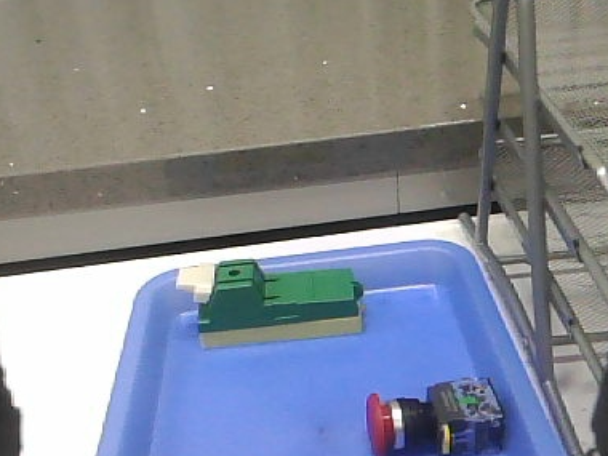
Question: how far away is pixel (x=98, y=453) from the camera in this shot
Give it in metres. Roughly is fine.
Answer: 0.46

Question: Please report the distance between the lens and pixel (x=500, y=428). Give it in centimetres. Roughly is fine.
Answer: 46

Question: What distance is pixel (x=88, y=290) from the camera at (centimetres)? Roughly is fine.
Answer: 66

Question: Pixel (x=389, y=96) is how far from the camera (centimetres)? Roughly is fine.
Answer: 72

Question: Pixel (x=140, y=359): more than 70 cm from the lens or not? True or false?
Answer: false

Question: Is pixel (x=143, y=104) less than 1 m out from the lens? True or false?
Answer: true

